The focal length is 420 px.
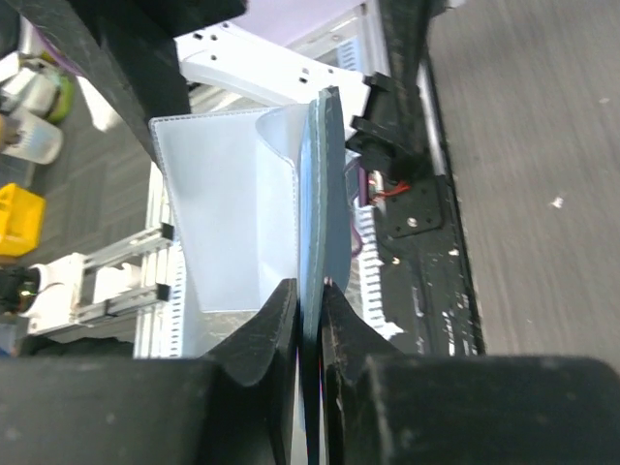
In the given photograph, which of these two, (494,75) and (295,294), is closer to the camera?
(295,294)

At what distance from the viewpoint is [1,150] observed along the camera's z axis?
9.888 ft

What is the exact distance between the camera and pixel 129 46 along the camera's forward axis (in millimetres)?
154

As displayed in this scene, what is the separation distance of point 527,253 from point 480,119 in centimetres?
17.9

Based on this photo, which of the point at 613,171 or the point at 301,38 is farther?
the point at 301,38

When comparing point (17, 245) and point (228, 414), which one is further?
point (17, 245)

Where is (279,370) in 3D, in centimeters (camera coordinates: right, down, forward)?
(-0.5, 2.5, 7.5)

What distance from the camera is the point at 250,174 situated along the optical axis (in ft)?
0.54

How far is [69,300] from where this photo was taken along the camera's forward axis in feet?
2.76

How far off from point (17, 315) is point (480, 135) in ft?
3.01

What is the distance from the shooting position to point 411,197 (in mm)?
529

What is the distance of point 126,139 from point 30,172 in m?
1.32

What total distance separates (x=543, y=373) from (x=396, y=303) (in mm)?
484

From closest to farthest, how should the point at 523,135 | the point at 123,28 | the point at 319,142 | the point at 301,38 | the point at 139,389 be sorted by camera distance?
the point at 139,389
the point at 319,142
the point at 123,28
the point at 523,135
the point at 301,38

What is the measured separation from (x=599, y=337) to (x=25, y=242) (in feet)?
11.31

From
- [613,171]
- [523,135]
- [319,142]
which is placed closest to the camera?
[319,142]

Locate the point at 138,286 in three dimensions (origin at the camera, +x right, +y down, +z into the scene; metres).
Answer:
(-0.330, 0.104, 0.806)

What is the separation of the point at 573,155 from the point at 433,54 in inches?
9.53

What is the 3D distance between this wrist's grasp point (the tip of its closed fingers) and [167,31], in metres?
0.13

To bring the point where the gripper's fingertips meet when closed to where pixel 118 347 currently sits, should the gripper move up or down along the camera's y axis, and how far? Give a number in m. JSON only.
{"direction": "down", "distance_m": 0.210}

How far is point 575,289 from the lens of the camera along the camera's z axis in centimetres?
40.6

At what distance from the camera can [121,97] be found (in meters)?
0.15

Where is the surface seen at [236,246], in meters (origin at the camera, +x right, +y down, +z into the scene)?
(-0.031, 0.006, 0.178)

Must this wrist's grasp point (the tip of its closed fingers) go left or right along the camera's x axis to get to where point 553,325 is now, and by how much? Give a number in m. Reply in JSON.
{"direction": "right", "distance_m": 0.242}

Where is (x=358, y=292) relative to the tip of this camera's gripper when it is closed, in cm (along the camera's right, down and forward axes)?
(6.4, 5.7, 38.8)

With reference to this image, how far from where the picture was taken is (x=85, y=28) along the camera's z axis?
0.14 metres

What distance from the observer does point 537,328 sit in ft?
1.36
